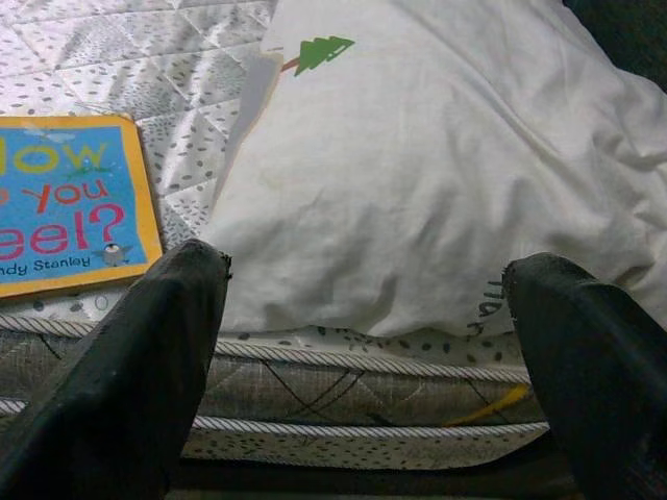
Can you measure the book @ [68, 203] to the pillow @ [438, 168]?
285 mm.
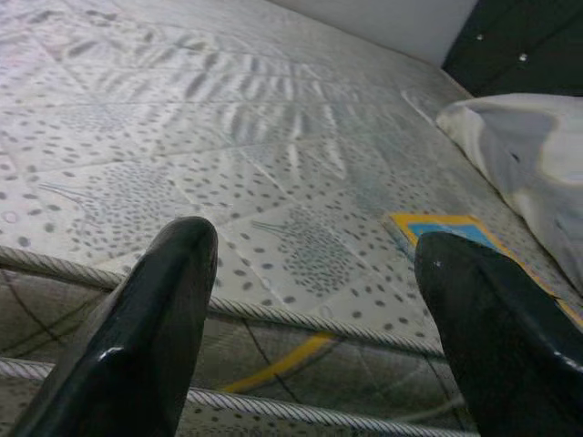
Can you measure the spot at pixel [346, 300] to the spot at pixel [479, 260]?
223 mm.
